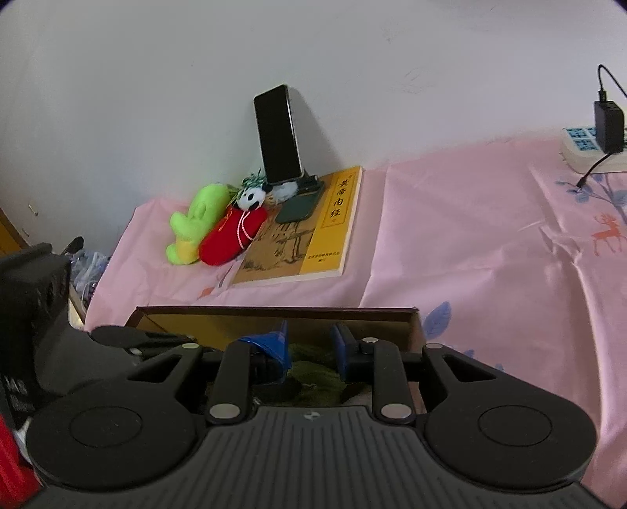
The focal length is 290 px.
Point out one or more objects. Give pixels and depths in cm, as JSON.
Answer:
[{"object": "red pouch", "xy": [231, 239], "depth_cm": 50.5}, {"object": "small panda", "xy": [252, 199], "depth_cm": 49.1}, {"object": "yellow book", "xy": [310, 235], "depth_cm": 43.0}, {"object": "green plush", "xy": [196, 223], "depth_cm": 52.5}, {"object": "pink-covered bench", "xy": [470, 235], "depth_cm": 30.3}]

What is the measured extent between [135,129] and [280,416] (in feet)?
2.393

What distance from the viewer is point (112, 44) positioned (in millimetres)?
389

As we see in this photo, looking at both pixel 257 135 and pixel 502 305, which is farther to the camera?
pixel 257 135

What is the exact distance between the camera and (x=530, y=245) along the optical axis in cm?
25.1

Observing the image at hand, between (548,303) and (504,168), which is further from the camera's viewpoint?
(504,168)

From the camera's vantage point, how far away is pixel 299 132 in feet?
1.609

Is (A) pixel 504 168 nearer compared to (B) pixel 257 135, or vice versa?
(A) pixel 504 168

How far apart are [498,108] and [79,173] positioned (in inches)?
44.43

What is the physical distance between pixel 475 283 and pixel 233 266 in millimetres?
374

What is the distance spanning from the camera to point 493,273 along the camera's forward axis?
25.6 cm

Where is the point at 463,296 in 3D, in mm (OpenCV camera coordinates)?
(146, 40, 259)

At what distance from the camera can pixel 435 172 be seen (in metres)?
0.412

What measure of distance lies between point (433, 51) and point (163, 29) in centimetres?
47.2

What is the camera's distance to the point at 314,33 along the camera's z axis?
1.155 ft

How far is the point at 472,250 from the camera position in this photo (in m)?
0.288

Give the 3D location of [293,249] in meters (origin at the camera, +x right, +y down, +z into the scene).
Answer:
(-0.029, -0.008, 0.422)

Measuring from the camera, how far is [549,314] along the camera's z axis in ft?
0.639
